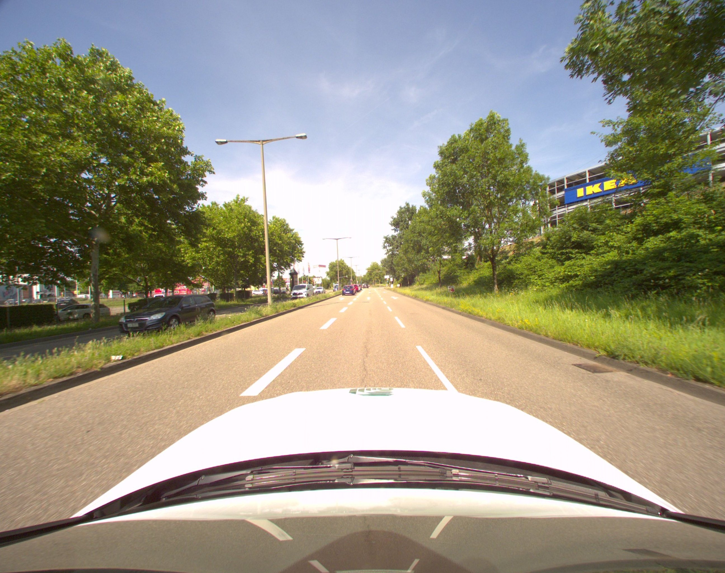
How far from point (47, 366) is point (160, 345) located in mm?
1972

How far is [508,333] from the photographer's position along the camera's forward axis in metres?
7.99

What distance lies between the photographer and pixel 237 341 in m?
7.73

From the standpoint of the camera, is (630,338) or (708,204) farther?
(708,204)

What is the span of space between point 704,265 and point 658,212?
19.3 feet

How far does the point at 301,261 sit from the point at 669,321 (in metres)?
41.4

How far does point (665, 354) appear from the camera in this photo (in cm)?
411

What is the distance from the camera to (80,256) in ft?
65.9

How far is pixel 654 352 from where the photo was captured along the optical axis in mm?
4287

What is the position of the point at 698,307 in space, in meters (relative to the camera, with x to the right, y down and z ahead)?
(8.15, 0.56, 6.68)

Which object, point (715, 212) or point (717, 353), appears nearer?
point (717, 353)

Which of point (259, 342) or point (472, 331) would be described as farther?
point (472, 331)

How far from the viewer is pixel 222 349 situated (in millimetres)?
6749

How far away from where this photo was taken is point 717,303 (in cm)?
678

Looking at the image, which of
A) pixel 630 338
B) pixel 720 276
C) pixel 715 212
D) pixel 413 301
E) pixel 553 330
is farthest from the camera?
pixel 413 301

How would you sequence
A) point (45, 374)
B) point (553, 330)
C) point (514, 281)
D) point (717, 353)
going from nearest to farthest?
point (717, 353) → point (45, 374) → point (553, 330) → point (514, 281)

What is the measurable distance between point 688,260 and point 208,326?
1731cm

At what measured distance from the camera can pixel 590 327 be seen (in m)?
5.87

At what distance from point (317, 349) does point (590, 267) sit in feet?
44.7

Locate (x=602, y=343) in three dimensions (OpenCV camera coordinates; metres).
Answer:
(4.44, 1.09, 5.13)

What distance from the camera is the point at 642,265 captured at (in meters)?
9.94

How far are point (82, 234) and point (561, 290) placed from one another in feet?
85.3

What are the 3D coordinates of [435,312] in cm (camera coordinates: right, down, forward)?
(363, 143, 1450)
